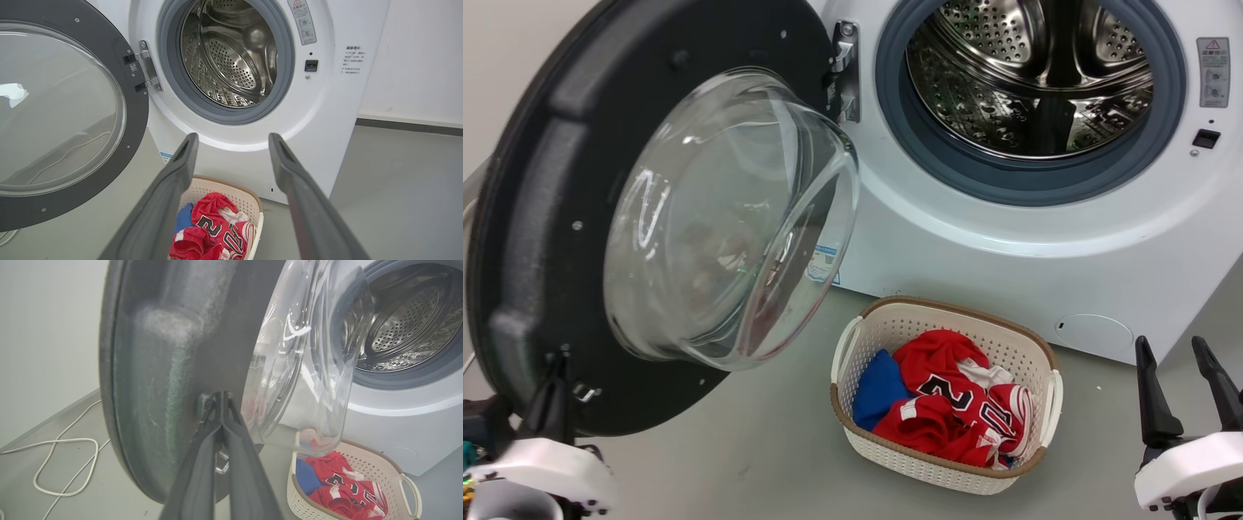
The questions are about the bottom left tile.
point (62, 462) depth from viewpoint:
62.0cm
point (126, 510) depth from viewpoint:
50.8cm
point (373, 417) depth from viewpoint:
53.4cm
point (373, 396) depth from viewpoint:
51.7cm
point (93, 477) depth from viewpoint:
58.3cm
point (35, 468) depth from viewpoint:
59.6cm
